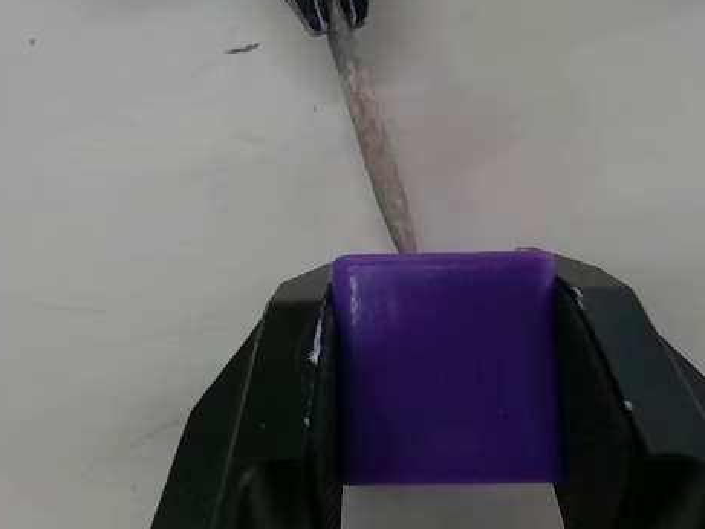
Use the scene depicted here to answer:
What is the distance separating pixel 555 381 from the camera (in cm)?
7.6

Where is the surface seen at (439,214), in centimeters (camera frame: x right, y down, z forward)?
(1.5, -0.9, 10.5)

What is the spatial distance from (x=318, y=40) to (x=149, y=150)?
0.039 metres

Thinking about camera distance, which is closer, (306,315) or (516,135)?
(306,315)

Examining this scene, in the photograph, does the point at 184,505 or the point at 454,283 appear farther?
the point at 454,283

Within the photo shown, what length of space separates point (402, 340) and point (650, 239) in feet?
0.174

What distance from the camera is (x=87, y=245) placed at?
0.355 ft

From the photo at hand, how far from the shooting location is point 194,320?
0.339 ft

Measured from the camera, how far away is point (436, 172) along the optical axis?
0.107m

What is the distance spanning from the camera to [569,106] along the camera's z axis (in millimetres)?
110

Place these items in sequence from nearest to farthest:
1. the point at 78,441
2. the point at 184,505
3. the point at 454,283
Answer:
the point at 184,505
the point at 454,283
the point at 78,441

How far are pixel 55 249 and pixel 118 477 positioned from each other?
0.135ft

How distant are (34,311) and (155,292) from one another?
21 millimetres

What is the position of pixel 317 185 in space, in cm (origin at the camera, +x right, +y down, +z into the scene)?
(-0.6, -1.4, 10.8)

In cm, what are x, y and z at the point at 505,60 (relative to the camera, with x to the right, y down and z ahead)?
(2.9, -3.9, 11.3)

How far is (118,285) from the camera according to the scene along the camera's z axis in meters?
0.106

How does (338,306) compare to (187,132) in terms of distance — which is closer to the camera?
(338,306)

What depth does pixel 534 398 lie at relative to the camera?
3.01 inches

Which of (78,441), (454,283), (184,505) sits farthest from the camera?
(78,441)

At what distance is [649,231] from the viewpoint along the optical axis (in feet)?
0.336

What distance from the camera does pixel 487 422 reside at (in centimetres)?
7.6

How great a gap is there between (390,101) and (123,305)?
2.36 inches
